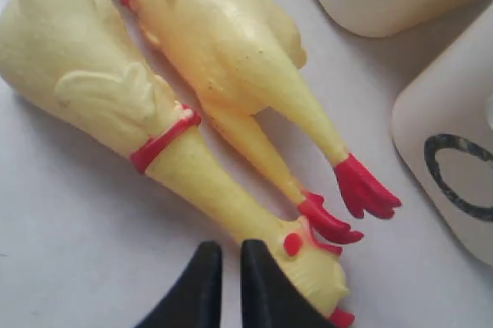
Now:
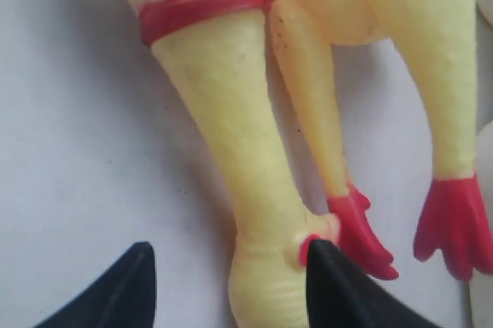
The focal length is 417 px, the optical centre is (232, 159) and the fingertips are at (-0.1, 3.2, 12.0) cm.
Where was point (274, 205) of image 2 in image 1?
[256, 227]
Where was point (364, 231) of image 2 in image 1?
[325, 217]
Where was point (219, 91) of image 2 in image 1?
[191, 178]
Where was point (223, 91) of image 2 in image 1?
[194, 178]
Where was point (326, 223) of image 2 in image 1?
[298, 223]
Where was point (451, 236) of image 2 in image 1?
[361, 195]
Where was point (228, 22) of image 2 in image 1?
[176, 143]
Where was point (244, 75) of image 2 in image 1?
[199, 164]
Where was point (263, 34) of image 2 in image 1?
[203, 135]
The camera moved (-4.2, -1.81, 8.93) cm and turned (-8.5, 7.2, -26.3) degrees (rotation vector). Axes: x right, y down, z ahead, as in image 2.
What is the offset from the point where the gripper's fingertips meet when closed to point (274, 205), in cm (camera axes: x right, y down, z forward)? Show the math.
In image 1: (256, 227)
Lens distortion: small
Without the rotation = (256, 227) rotated by (8.5, -7.2, 26.3) degrees = (187, 158)
Parallax in x = 187 - 274 = -87 px
Pixels from centre = 187 - 232 = -45 px
Depth = (focal length * move right - pixels from centre * move ahead) / parallax = (417 * (-4.2) - (-45) * 8.93) / (-87) = (-1751.4 - (-401.85)) / (-87) = -1349.55 / (-87) = 15.5 cm
Right of the camera = (x - centre x) * depth / focal length = (274 - 232) * 15.5 / 417 = 1.6 cm
Down from the camera = (y - centre y) * depth / focal length = (205 - 159) * 15.5 / 417 = 1.7 cm
Offset = (right, down, depth) - fingertips = (1.6, 1.7, 15.5) - (-0.1, 3.2, 12.0) = (1.7, -1.5, 3.5) cm
Between the fingers? no
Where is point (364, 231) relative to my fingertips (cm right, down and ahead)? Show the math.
In image 1: (325, 217)
Lens distortion: small
Without the rotation = (325, 217) rotated by (8.5, -7.2, 26.3) degrees = (252, 179)
Parallax in x = 252 - 364 = -112 px
Pixels from centre = 252 - 232 = 20 px
Depth = (focal length * move right - pixels from centre * move ahead) / parallax = (417 * (-4.2) - 20 * 8.93) / (-112) = (-1751.4 - 178.6) / (-112) = -1930 / (-112) = 17.2 cm
Right of the camera = (x - centre x) * depth / focal length = (364 - 232) * 17.2 / 417 = 5.4 cm
Down from the camera = (y - centre y) * depth / focal length = (231 - 159) * 17.2 / 417 = 3.0 cm
Offset = (right, down, depth) - fingertips = (5.4, 3.0, 17.2) - (-0.1, 3.2, 12.0) = (5.5, -0.2, 5.2) cm
Between the fingers? no
